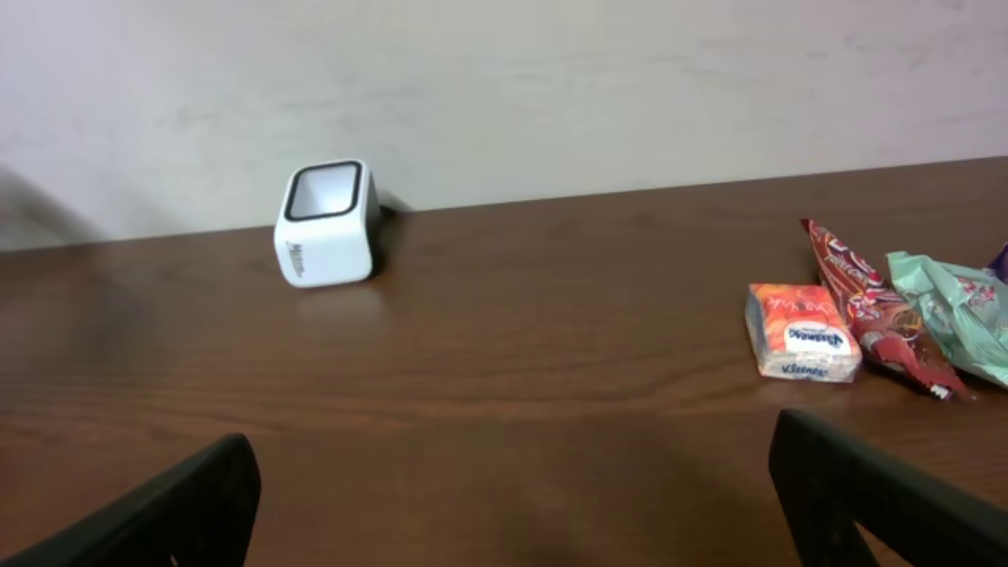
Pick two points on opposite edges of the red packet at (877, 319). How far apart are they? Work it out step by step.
Physical size ≈ 13.3 cm
Endpoints: (816, 258), (952, 394)
Apparent size = √((952 − 816)² + (394 − 258)²) = 192 px
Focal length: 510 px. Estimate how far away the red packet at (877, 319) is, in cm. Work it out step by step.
Depth = focal length × physical size ÷ apparent size = 510 × 13.3 ÷ 192 = 35.3 cm
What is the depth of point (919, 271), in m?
0.34
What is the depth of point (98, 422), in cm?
37.0
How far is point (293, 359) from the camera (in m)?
0.41
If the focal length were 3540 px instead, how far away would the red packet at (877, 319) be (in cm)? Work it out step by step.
Depth = focal length × physical size ÷ apparent size = 3540 × 13.3 ÷ 192 = 245.2 cm
